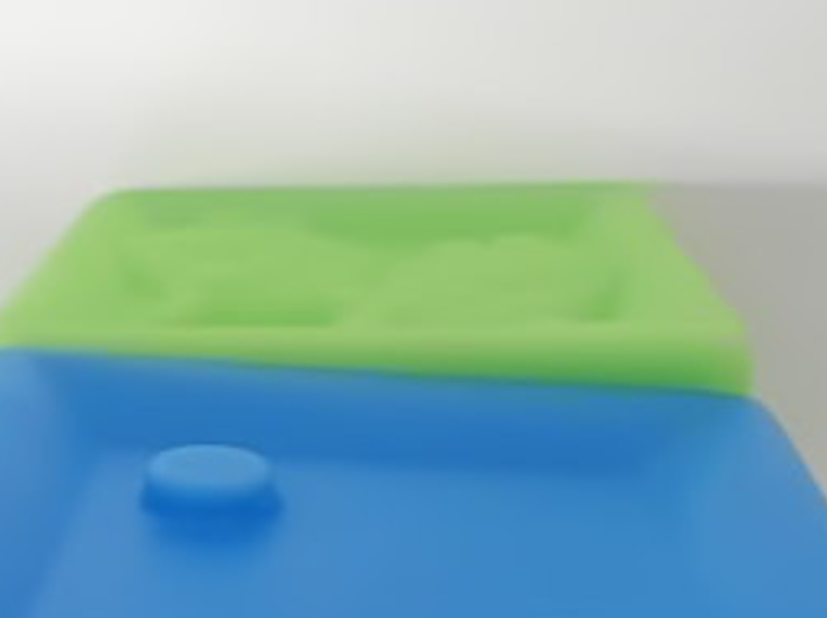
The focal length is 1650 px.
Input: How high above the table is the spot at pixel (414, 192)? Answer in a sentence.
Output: It's 0.0 cm up.
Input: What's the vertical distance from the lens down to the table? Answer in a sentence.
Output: It's 15.7 cm up.
